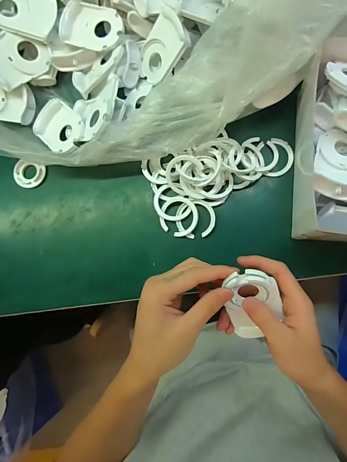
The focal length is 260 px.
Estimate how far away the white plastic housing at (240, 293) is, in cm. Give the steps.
Edge pixels: (251, 268), (251, 338)
True span ≈ 7.1 cm
Apparent span = 338 − 268 = 70 px
Distance from the camera = focal length × true span ÷ apparent span = 260 × 7.1 ÷ 70 = 26.4 cm
